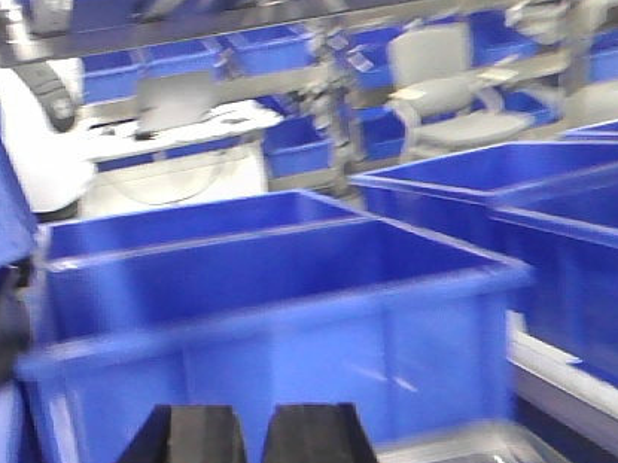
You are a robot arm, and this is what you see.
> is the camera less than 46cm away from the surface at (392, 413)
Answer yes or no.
No
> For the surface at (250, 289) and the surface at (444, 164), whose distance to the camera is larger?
The surface at (444, 164)
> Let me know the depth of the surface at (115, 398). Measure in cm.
64.8cm
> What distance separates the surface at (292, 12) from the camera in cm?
120.0cm
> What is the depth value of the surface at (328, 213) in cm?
115.6cm
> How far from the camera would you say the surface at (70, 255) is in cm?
118.5cm
